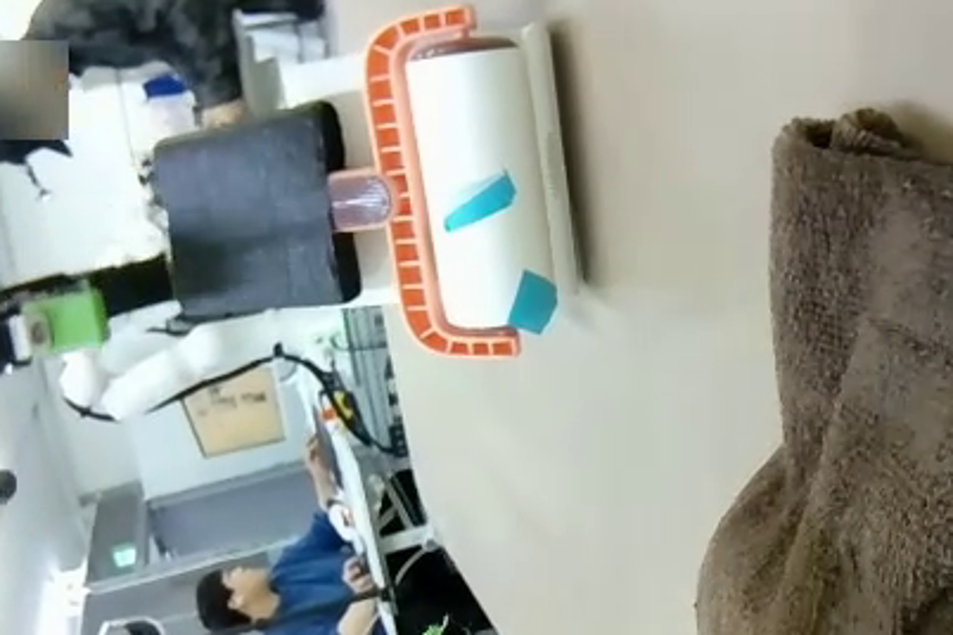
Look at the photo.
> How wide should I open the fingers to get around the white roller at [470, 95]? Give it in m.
0.041
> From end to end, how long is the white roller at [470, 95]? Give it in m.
0.099
